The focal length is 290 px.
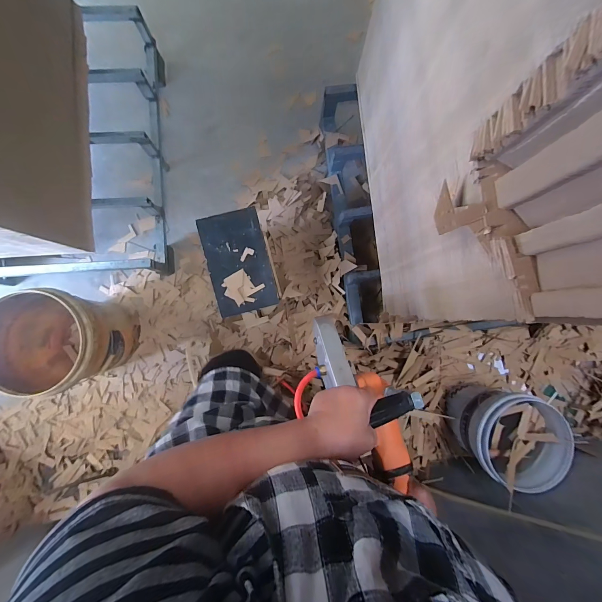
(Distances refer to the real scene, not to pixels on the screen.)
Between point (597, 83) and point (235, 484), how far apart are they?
53.7 cm

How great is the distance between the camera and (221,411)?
0.533 m

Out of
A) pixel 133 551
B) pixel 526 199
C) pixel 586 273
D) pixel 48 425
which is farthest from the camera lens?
pixel 48 425

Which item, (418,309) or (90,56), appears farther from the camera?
(90,56)

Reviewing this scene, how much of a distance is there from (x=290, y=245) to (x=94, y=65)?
0.966 meters

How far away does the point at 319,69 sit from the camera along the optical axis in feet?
4.671

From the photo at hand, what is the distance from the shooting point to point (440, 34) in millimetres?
504

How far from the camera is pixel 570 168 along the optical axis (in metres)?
0.335

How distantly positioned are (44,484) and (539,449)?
6.030 feet

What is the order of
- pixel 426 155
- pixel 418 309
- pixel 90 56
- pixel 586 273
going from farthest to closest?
pixel 90 56
pixel 418 309
pixel 426 155
pixel 586 273

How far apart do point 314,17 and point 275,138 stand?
0.786m

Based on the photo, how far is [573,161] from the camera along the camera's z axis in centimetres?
32.9

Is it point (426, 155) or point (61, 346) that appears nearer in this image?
point (426, 155)

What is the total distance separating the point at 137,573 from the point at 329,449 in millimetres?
190

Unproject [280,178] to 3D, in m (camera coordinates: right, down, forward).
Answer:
(-0.090, -0.543, 1.284)

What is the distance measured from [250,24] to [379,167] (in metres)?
1.323

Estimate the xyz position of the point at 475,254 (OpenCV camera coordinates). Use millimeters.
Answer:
(293, -79, 488)

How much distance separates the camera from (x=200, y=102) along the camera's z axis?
1.332m

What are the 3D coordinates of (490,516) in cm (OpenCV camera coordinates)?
(53.9, 61.3, 82.7)

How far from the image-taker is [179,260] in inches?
49.43

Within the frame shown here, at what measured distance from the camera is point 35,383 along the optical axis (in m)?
1.000

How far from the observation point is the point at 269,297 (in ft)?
3.312

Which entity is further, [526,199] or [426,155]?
[426,155]
